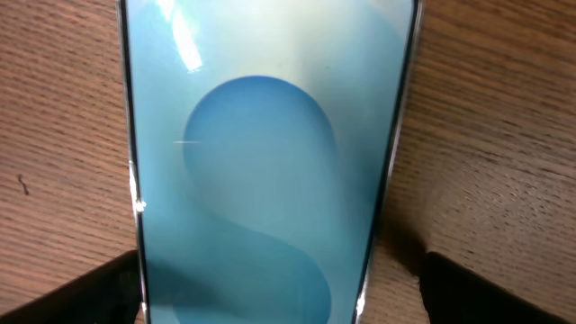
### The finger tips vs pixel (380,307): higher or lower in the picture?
Higher

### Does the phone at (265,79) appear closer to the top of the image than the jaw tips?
Yes

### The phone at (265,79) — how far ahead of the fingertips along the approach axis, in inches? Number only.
0.4

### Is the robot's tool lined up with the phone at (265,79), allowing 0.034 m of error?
No

